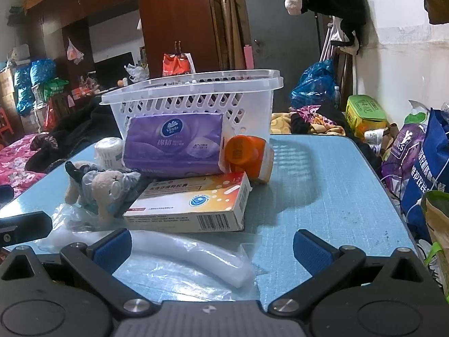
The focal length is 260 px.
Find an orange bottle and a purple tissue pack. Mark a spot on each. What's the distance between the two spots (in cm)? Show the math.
Orange bottle: pixel (247, 154), depth ≈ 26.9 cm
Purple tissue pack: pixel (173, 144), depth ≈ 27.4 cm
Difference in the image plane ≈ 8.0 cm
Depth difference = 27.4 - 26.9 = 0.5 cm
Distance = √(difference in the image plane² + depth difference²) = √(8.0² + 0.5²) = 8.0 cm
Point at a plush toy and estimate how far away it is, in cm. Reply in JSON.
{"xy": [92, 184], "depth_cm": 25.9}
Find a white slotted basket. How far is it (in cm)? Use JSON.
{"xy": [242, 95], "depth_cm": 30.6}
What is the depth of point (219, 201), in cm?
23.0
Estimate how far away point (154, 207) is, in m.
0.252
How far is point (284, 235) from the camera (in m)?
0.236
